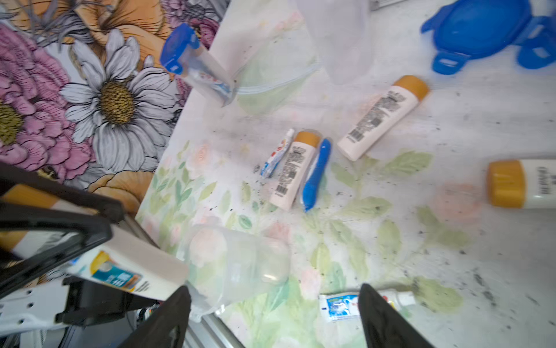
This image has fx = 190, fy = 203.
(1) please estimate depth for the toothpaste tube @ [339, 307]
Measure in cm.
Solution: 23.1
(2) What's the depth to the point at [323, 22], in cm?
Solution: 23.2
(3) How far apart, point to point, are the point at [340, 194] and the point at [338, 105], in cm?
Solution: 13.8
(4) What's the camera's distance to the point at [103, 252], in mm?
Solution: 122
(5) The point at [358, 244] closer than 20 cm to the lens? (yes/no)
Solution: No.
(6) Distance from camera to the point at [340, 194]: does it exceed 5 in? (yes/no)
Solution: Yes.
